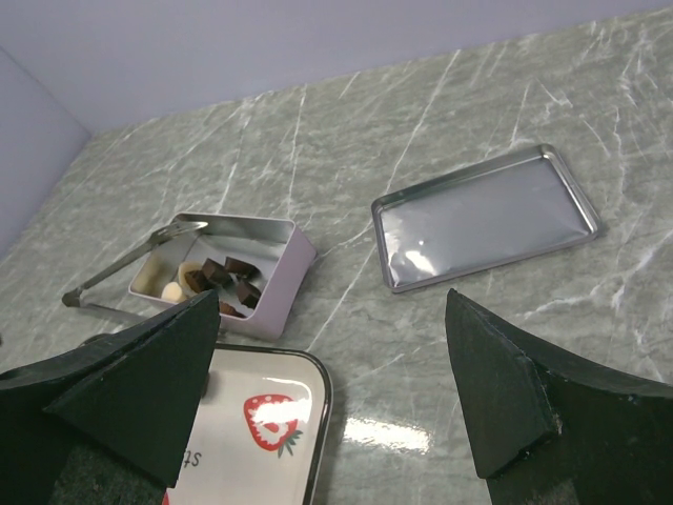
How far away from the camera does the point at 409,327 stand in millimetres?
367

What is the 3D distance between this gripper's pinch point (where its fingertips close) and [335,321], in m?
0.26

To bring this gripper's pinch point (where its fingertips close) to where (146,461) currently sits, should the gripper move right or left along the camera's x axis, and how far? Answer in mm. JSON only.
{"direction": "left", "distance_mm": 41}

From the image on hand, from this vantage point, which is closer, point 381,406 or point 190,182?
point 381,406

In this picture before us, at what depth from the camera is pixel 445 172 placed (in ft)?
1.49

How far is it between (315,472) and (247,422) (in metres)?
0.09

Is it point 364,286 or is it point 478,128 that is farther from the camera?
point 478,128

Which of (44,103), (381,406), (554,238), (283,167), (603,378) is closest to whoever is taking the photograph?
(603,378)

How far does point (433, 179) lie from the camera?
43.9cm

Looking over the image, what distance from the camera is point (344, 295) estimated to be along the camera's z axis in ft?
1.35

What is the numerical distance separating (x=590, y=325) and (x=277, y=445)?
269 millimetres

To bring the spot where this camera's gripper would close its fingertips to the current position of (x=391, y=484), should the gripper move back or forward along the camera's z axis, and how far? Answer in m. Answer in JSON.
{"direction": "forward", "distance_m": 0.154}

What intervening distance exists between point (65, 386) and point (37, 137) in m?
0.97

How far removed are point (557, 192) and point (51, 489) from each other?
41.5 cm

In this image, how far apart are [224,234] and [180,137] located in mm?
315

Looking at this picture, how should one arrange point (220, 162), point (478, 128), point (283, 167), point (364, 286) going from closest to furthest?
point (364, 286)
point (478, 128)
point (283, 167)
point (220, 162)

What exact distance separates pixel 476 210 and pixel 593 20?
0.31 meters

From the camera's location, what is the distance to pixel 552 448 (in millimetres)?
70

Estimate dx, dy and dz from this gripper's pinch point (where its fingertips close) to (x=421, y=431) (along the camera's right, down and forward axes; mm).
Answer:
(64, 121, 166)

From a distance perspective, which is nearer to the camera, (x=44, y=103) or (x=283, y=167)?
(x=283, y=167)

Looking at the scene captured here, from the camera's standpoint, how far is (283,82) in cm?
68.7

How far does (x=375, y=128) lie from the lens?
0.54 metres

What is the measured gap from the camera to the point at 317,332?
1.311ft

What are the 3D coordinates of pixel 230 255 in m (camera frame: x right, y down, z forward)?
(-0.139, 0.006, 0.505)

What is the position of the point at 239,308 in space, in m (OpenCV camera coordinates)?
(-0.116, 0.064, 0.452)

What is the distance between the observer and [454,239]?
0.40 m

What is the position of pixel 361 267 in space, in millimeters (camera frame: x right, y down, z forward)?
(17, 18, 424)
